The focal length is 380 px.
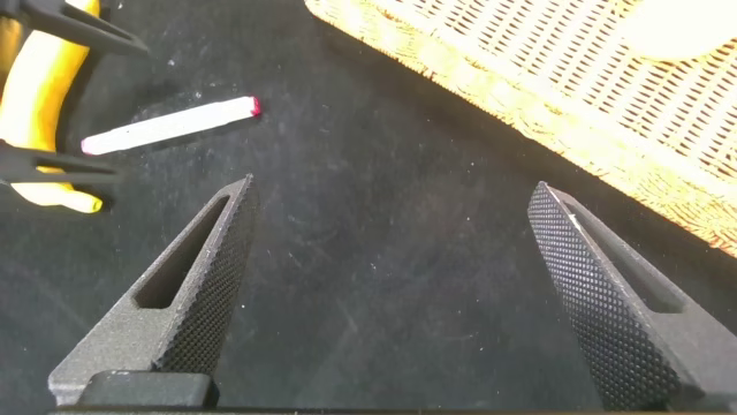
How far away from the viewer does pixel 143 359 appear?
0.070 metres

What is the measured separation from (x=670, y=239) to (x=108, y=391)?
311mm

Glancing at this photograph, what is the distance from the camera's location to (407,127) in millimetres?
282

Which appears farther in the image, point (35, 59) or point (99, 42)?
point (35, 59)

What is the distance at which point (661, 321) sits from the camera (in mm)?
77

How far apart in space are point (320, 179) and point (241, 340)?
0.451ft

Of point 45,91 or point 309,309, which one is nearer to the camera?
point 309,309

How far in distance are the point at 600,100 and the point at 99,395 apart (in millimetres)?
307

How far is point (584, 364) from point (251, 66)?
332 mm

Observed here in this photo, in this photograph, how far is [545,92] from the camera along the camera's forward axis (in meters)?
0.207

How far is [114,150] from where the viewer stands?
1.019 ft

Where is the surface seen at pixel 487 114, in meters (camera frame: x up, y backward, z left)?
(0.071, -0.274, -0.089)

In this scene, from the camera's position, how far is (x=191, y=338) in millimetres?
81

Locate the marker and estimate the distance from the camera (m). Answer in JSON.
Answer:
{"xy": [173, 125], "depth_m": 0.304}

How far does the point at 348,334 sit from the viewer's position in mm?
274

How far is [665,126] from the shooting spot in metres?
0.253

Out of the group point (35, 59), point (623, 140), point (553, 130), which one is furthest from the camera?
point (35, 59)

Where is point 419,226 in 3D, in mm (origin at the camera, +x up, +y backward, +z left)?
(-11, -274, -39)
